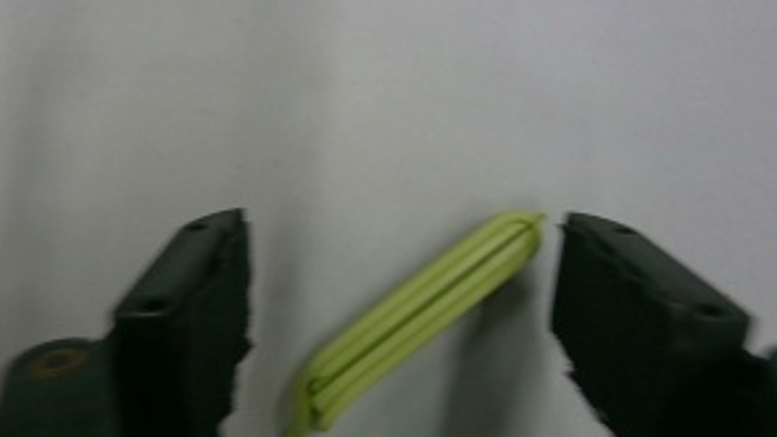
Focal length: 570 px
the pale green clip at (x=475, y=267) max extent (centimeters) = 5.9
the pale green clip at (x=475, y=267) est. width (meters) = 0.011
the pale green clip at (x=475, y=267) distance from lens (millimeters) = 106
